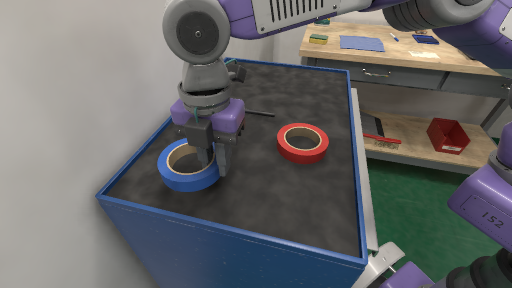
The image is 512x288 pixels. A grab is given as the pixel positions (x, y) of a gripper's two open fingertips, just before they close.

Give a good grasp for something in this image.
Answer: [[312, 146], [332, 149]]

